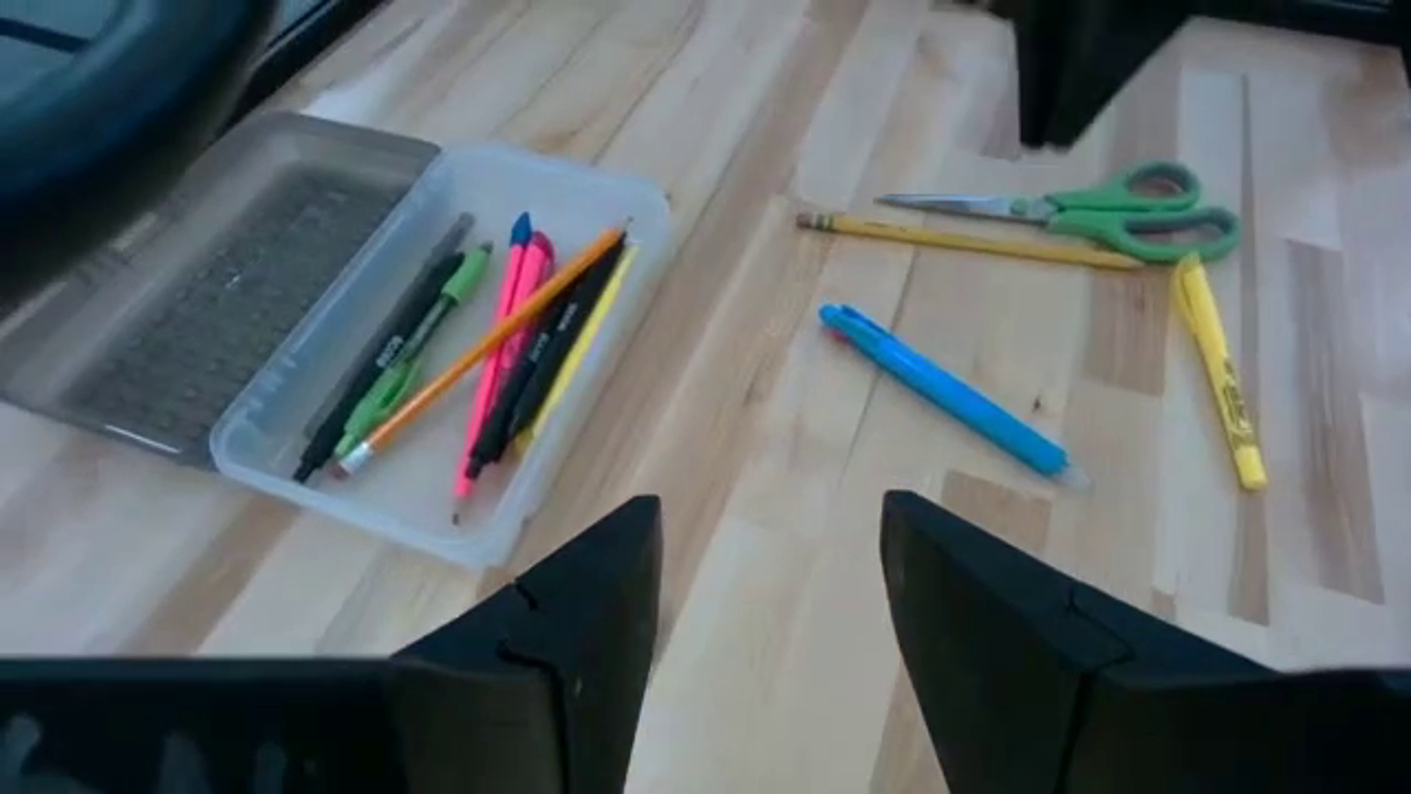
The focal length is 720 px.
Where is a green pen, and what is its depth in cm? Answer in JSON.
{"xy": [393, 384], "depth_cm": 33.9}
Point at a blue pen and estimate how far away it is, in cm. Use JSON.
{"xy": [898, 360], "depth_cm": 34.5}
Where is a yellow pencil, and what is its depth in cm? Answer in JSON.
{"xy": [830, 221], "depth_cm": 41.1}
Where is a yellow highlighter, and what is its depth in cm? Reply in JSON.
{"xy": [1193, 296], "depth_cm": 36.8}
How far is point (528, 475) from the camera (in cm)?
30.1
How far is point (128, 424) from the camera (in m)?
0.336
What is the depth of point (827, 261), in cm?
39.6
